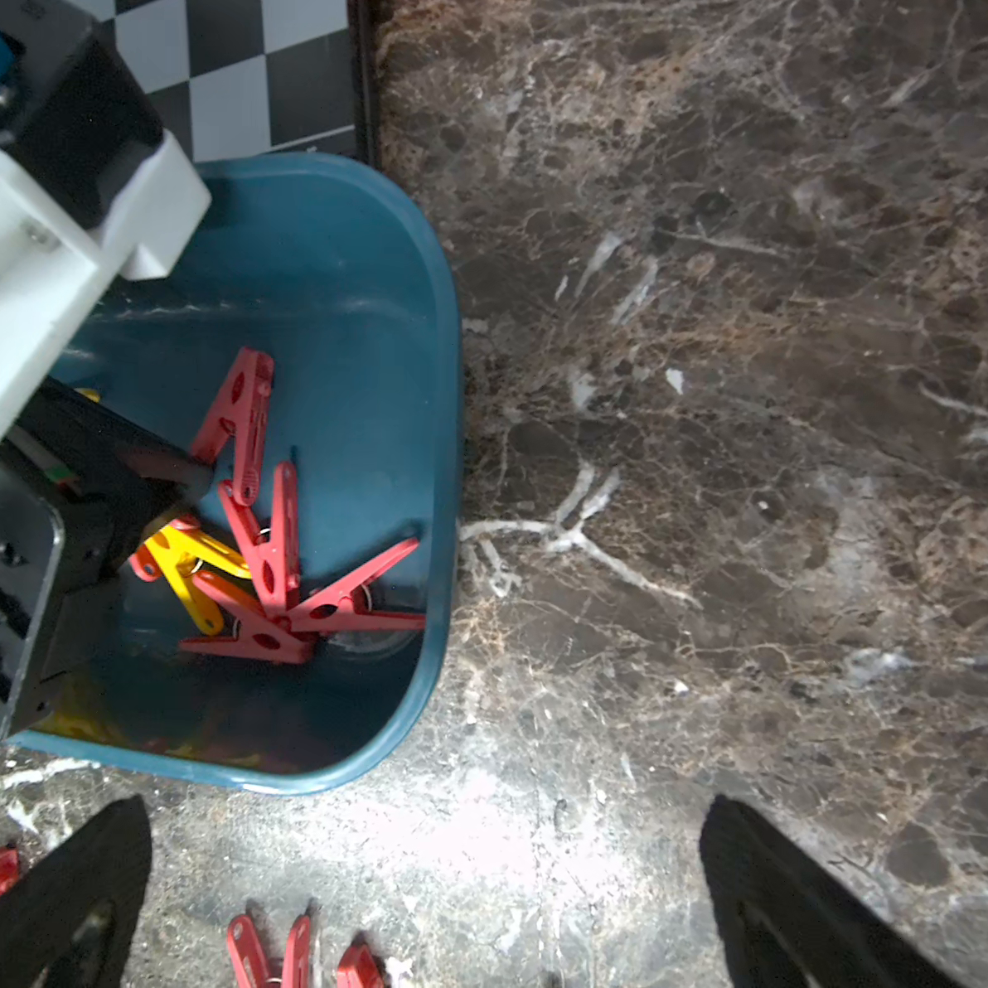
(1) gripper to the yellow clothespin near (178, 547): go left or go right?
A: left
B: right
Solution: A
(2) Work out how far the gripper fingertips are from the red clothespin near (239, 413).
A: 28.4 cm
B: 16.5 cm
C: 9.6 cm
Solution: B
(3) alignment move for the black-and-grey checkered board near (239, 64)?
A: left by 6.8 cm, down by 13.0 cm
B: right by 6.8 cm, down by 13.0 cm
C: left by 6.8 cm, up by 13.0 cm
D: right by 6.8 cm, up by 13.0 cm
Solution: C
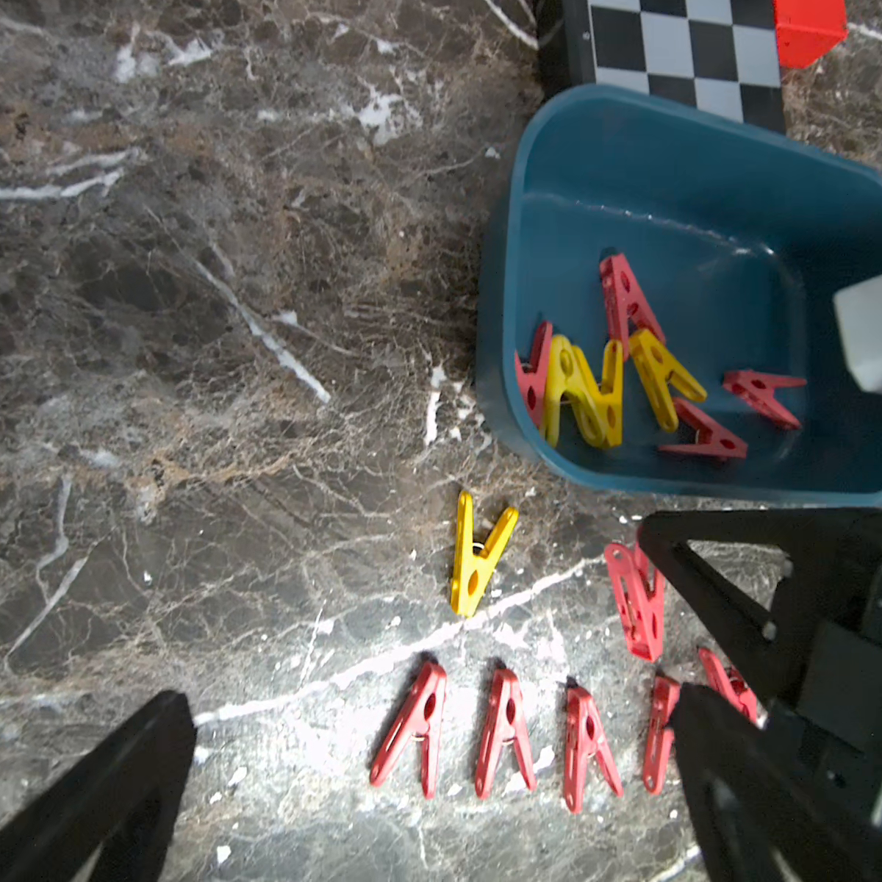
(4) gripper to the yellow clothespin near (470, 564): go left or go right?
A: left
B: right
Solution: B
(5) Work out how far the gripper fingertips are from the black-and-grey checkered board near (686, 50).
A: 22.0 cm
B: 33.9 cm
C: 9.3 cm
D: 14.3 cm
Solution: B
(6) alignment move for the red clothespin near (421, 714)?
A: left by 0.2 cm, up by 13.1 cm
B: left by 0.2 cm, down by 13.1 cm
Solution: B
